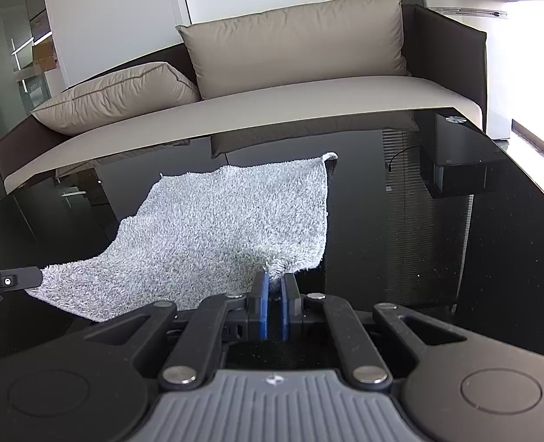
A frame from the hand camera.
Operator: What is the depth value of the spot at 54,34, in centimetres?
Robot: That's 168.5 centimetres.
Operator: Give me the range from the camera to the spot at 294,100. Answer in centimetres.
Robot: The spot at 294,100 sits about 105.4 centimetres away.
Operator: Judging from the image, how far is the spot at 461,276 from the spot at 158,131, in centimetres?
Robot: It's about 104.4 centimetres.
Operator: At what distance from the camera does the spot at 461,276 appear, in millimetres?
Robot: I'd say 241 millimetres.
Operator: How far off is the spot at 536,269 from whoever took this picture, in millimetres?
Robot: About 216 millimetres.
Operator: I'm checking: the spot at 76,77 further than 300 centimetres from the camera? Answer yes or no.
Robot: no
